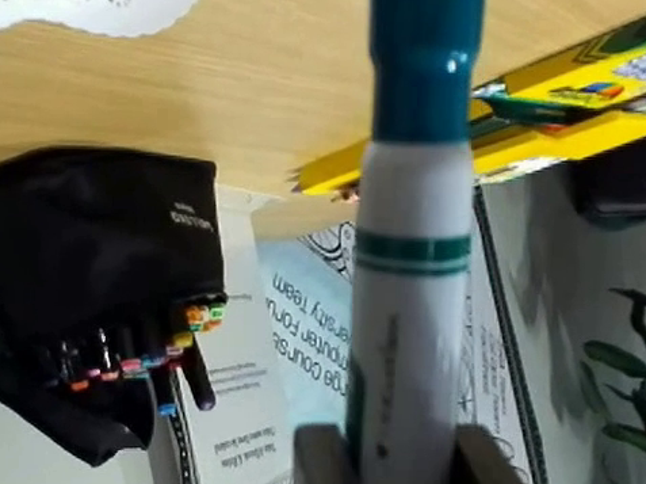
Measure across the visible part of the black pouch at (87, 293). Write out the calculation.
True size: about 24.6 cm
Endpoints: (76, 148), (102, 463)
Size in the image = sqrt((102 - 76)^2 + (463 - 148)^2) = 316 px
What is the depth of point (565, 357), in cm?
258.4
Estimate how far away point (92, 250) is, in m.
0.690
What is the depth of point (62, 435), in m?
0.771
